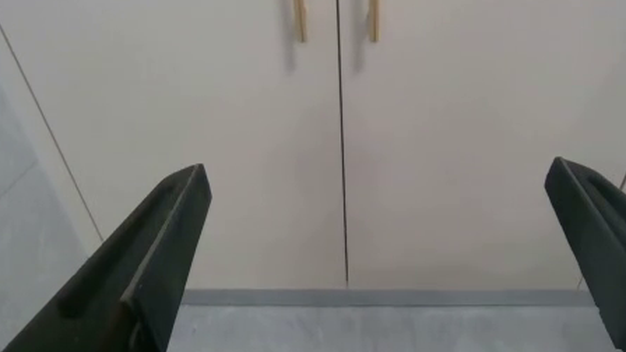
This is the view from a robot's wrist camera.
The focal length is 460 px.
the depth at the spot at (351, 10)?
51 cm

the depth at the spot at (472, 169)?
62 cm

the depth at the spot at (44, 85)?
60 cm

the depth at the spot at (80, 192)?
69 cm

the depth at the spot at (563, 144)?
59 cm

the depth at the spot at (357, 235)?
71 cm

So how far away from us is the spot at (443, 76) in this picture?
55 cm

